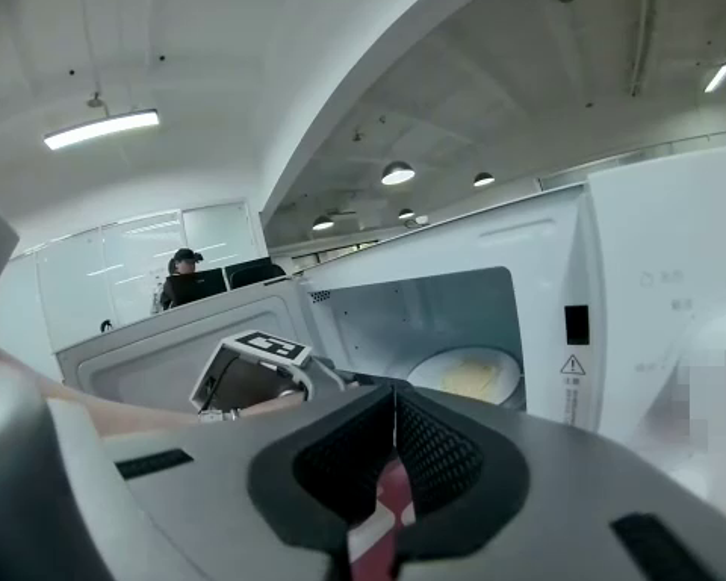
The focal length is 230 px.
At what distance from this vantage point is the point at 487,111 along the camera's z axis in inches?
112.48

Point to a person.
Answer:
[186,265]

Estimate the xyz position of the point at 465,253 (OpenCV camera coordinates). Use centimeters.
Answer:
(6.0, -2.2, 12.5)

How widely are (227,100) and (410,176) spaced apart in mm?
2671

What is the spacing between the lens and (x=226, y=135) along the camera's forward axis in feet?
9.000

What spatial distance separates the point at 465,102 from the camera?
105.26 inches

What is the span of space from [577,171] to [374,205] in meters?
4.813

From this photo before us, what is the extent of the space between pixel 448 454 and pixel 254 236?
370.2 centimetres

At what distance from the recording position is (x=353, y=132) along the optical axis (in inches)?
125.89

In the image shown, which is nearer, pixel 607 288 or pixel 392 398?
pixel 607 288

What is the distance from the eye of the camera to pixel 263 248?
3373 mm

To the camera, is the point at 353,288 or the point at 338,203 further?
the point at 338,203

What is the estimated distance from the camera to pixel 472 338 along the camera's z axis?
1.373 ft

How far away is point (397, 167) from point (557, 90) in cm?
303.0

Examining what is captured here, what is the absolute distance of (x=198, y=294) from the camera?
4.348 feet

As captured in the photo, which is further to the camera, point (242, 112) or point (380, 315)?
point (242, 112)

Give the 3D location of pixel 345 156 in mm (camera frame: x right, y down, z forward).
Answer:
(-372, -2410, 3793)

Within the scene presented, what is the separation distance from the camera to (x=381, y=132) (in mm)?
3314
